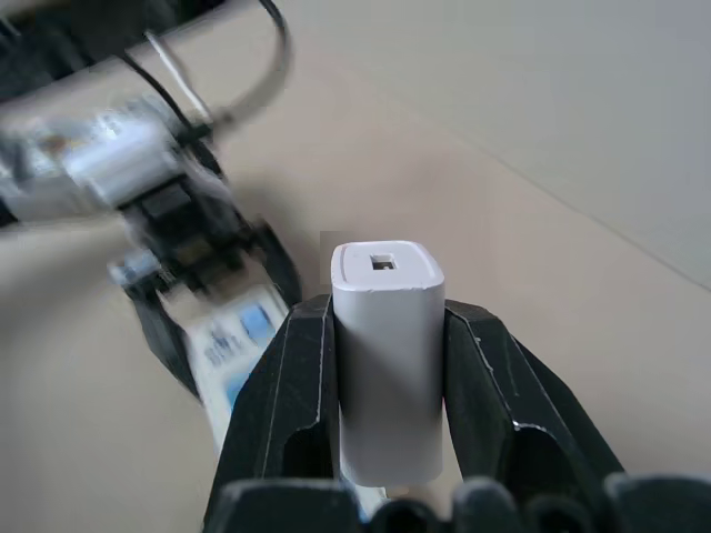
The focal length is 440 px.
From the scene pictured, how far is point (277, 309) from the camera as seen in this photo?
240 millimetres

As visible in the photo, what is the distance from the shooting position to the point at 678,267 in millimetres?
243

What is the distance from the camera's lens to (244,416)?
61mm

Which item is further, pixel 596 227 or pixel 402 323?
pixel 596 227

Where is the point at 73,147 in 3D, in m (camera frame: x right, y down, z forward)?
(-0.144, -0.062, 0.228)

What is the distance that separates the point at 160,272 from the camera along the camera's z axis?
248 millimetres

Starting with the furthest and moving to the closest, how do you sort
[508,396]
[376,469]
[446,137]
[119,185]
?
[446,137], [119,185], [376,469], [508,396]

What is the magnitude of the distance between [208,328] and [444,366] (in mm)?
180

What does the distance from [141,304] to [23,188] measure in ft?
0.354

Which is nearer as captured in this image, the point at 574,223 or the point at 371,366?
the point at 371,366

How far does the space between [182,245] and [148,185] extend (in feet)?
0.133

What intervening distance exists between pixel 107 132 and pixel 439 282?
0.192 metres

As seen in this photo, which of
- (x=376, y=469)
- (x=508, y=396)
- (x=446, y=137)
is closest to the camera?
(x=508, y=396)

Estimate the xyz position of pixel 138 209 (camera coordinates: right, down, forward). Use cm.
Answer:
(-10.8, -2.9, 22.3)

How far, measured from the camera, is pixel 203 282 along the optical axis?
268mm

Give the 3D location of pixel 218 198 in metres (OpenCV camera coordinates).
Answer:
(-0.075, -0.038, 0.250)

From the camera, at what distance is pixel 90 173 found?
19.8 centimetres

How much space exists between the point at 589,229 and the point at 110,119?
27.7 cm

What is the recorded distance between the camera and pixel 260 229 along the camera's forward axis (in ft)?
0.856

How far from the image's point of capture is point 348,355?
0.083m

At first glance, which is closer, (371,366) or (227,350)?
(371,366)

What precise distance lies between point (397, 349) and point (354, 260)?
0.022m

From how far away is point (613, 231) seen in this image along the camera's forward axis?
0.873 feet
